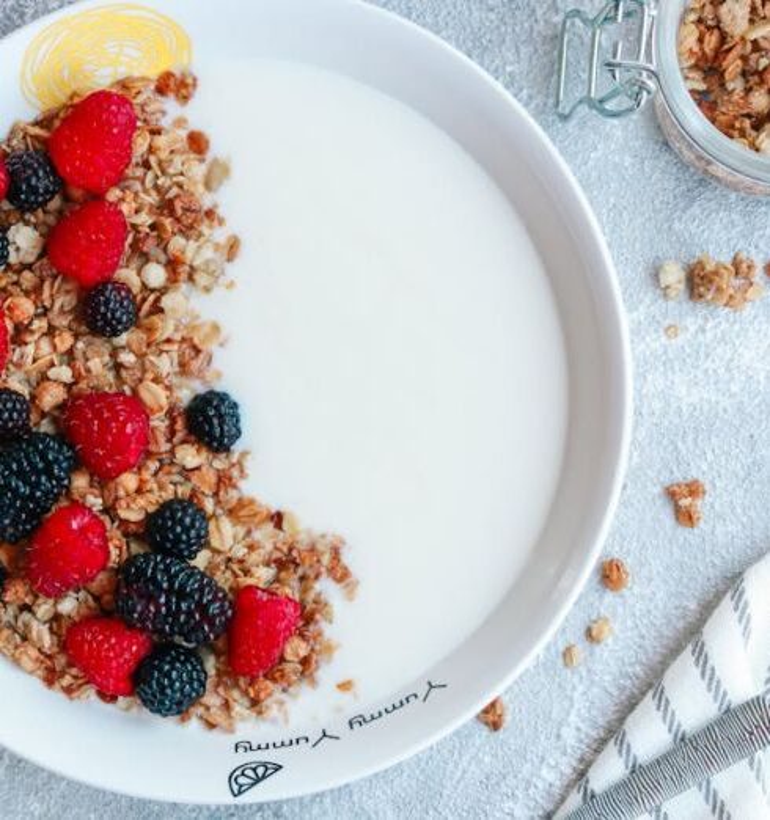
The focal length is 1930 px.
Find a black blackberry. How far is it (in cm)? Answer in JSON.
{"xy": [172, 599], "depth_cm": 46.5}
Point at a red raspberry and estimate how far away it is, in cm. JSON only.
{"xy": [95, 142], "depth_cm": 46.3}
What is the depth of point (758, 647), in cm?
51.4
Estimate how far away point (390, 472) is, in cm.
48.8
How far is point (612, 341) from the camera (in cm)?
48.0
